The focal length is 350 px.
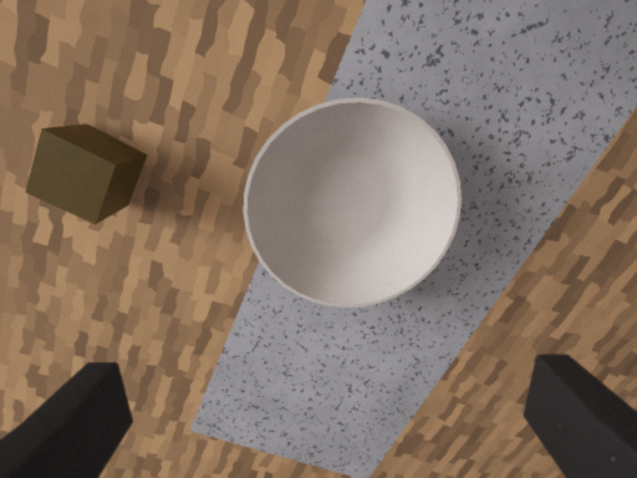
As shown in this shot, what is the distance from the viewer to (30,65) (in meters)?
0.265

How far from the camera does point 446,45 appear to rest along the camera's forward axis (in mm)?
264

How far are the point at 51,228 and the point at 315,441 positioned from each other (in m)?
0.365

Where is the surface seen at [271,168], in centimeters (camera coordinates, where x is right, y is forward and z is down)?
(-3.7, 27.4, -5.6)

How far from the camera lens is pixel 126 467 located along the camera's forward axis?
1.418ft

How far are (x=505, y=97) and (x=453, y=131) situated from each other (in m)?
0.046

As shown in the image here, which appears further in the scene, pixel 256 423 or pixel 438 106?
pixel 256 423

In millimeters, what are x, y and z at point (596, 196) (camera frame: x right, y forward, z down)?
(250, 311, -39)

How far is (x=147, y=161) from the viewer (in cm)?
29.3

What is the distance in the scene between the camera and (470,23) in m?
0.258

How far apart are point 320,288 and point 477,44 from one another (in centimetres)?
23.1

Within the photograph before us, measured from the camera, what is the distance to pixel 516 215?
316 millimetres

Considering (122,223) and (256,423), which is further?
(256,423)

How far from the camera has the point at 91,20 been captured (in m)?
0.255

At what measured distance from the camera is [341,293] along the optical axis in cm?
31.0

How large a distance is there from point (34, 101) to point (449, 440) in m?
0.546

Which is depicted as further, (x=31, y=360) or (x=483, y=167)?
(x=31, y=360)
